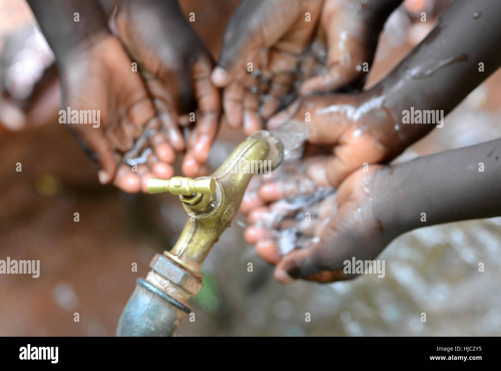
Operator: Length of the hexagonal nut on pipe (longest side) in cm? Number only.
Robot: 3.3
